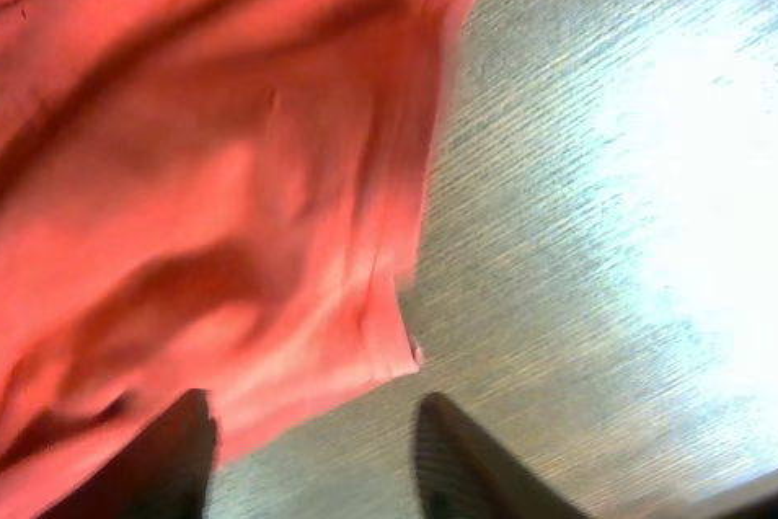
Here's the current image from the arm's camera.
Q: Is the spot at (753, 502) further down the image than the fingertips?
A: Yes.
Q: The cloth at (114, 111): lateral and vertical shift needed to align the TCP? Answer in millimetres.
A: That's 70 millimeters to the left and 30 millimeters up.
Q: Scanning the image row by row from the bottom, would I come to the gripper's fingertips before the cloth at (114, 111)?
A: Yes.
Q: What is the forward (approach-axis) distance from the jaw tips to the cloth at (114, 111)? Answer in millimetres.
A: Looks like 113 millimeters.
